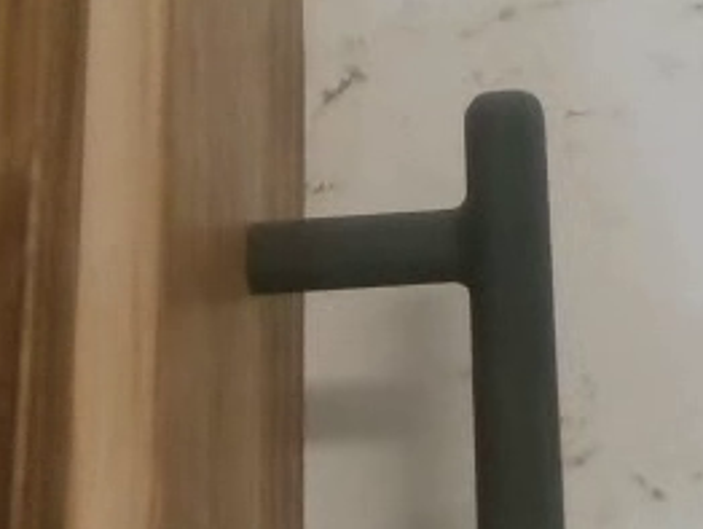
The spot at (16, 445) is 13 cm above the floor.
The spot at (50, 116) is 13 cm above the floor.
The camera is 33 cm above the floor.
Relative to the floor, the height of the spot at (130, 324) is 12 cm.
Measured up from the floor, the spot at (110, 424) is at 12 cm.
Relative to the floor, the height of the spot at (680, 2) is 0 cm.
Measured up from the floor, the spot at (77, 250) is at 13 cm.
